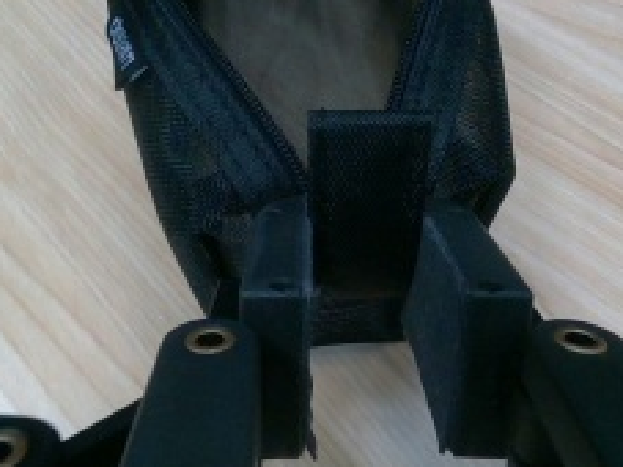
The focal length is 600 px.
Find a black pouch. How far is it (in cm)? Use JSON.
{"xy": [308, 45], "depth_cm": 22.4}
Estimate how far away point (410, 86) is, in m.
0.100
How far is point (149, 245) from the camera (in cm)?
17.6
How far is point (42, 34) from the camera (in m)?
0.236
